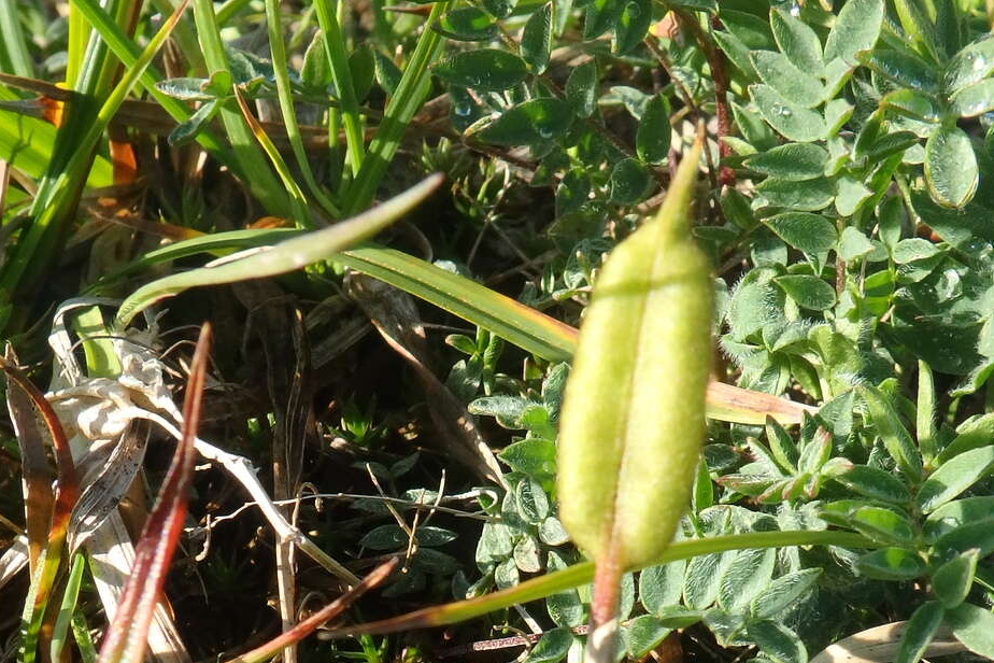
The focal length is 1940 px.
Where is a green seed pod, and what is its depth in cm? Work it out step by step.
Pixel: (640, 390)
Opposite edges: (609, 562), (693, 152)
Size in the image = √((693 - 609)² + (562 - 152)²) = 419 px
Actual size ≈ 2.3 cm
Depth = focal length · actual size / size in the image = 1940 · 2.3 / 419 = 10.6 cm
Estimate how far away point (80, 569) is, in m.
0.145
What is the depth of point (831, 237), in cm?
13.7
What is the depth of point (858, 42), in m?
0.133
